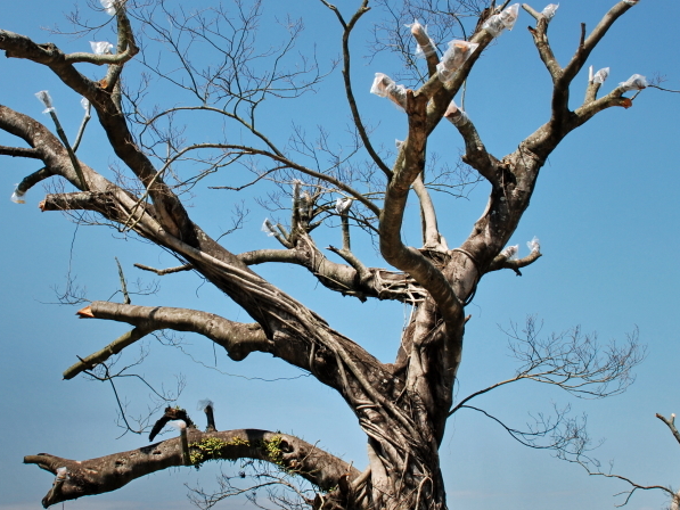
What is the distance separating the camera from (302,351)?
557cm

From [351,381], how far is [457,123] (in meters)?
2.09

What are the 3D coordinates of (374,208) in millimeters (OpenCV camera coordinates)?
(229, -314, 5400)

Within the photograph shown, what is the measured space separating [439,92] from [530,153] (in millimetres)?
2596

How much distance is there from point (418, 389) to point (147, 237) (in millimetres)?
2206

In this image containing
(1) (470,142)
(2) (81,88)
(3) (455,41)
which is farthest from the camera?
(1) (470,142)

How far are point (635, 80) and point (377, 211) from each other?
2.47 m

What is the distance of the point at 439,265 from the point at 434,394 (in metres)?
1.04

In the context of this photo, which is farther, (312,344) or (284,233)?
(284,233)

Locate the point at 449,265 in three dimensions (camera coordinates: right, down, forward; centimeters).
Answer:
(83, 8, 615)

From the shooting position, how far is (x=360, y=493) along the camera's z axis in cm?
521

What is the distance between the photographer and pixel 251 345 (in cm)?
567

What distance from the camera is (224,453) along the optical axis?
5.60 metres

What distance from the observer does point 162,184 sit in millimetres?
5237

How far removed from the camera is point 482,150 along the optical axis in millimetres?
6183

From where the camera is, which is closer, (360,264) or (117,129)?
(117,129)

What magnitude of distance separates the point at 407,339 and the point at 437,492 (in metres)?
1.12

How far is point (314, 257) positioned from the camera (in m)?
6.76

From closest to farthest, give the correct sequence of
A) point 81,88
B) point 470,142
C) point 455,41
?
point 455,41 → point 81,88 → point 470,142

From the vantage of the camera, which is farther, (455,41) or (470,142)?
(470,142)

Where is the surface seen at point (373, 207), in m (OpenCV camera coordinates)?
(0.22, -0.32, 5.39)

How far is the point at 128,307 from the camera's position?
587 centimetres

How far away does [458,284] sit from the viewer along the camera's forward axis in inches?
238
